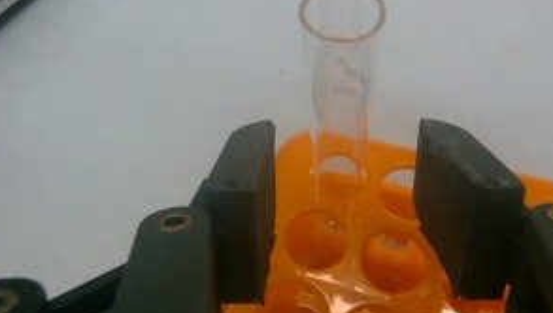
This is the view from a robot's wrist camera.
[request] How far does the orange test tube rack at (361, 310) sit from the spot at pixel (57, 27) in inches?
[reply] 9.7
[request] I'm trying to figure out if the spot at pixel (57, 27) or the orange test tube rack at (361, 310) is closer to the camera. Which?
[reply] orange test tube rack at (361, 310)
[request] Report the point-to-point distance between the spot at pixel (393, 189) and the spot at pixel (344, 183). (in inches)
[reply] 0.6
